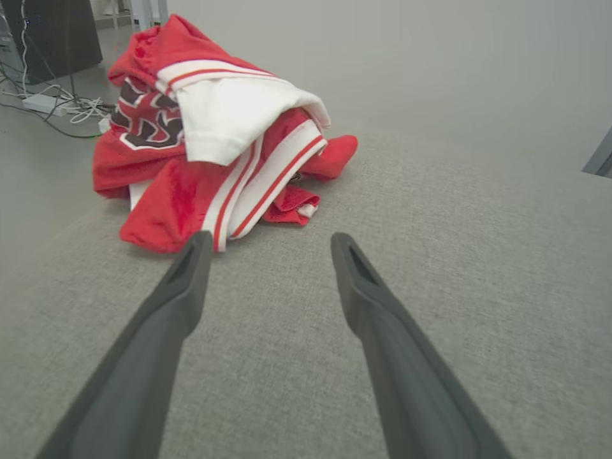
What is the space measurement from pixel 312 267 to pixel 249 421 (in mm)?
98

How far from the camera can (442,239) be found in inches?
9.64

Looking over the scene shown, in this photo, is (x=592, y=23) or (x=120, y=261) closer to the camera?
(x=120, y=261)

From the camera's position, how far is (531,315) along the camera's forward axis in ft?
0.654

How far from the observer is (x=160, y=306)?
0.071m

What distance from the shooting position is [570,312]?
20.4 cm

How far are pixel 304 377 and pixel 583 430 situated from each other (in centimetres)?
13.4

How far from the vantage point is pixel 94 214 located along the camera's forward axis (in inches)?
9.47

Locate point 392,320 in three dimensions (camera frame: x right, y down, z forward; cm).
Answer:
(2.0, 2.1, 7.4)

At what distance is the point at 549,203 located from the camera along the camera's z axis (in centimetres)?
30.7

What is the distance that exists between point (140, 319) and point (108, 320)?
13.6 cm

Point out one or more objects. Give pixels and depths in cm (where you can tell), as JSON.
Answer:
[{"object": "garment", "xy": [217, 141], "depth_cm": 17.1}, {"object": "dark cabinet", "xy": [51, 32]}]

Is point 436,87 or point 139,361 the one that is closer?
point 139,361

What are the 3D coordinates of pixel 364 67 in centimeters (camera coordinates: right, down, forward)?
(12.5, -34.8, 66.7)

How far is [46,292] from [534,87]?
785 millimetres

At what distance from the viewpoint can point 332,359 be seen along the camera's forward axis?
0.167 meters

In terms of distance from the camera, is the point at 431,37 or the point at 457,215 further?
the point at 431,37

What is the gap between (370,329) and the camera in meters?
0.076
